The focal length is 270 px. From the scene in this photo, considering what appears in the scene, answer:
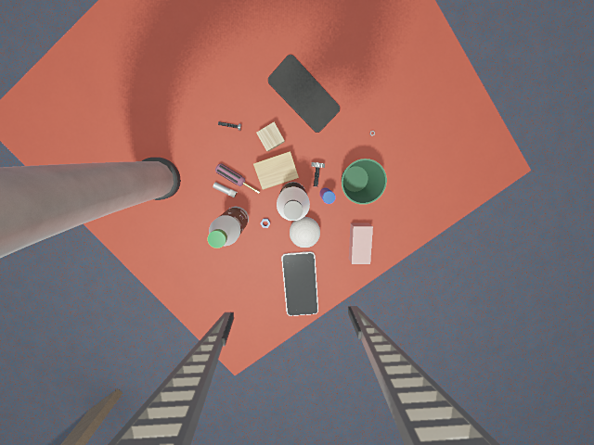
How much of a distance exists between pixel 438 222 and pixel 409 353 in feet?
4.059

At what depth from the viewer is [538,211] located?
137.2cm

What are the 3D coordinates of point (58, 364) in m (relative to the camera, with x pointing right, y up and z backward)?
(-1.344, -0.804, -1.537)

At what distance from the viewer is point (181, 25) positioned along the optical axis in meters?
0.523

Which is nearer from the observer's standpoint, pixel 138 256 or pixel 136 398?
pixel 138 256

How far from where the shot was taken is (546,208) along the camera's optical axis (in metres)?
1.368

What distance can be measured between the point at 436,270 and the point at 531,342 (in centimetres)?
74.2

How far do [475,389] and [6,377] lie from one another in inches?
107.15

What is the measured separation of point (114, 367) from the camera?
5.072 ft

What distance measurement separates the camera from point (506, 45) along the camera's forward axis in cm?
119.7

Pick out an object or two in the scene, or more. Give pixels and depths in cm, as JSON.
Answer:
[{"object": "cylinder", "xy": [327, 196], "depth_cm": 53.6}, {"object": "block", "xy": [276, 171], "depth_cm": 54.6}, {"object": "bolt", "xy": [316, 171], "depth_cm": 57.2}, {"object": "bottle", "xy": [292, 206], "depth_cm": 41.8}, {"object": "cup", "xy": [364, 181], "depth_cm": 59.2}, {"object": "ball", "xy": [304, 232], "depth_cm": 55.3}]

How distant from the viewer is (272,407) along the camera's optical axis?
162.5 cm

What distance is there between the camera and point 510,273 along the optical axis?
1446 millimetres

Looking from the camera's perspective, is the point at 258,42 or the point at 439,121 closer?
the point at 258,42

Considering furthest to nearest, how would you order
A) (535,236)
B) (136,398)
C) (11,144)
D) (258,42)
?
1. (136,398)
2. (535,236)
3. (11,144)
4. (258,42)

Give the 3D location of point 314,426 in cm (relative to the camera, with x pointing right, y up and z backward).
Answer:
(10.5, -125.0, -166.2)

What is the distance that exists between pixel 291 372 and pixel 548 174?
1.688 metres

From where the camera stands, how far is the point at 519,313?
4.932 ft
